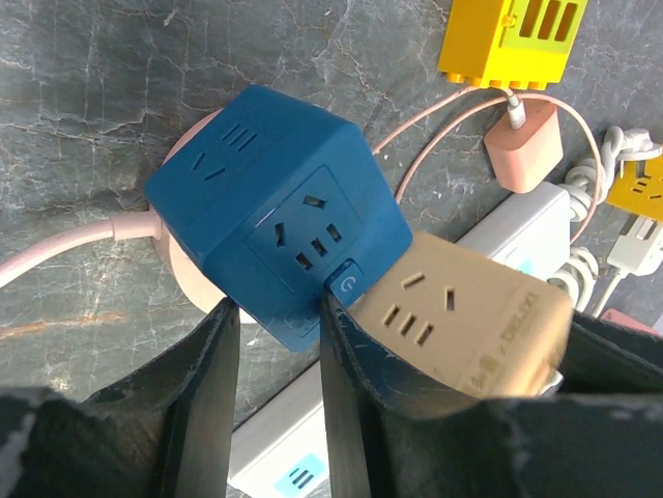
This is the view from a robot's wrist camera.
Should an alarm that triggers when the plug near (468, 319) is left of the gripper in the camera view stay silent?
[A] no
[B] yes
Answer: B
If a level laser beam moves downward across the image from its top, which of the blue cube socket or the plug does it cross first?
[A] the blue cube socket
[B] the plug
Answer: A
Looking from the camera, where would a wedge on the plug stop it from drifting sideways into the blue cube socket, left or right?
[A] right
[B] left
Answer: B
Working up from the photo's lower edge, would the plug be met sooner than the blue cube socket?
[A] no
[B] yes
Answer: B
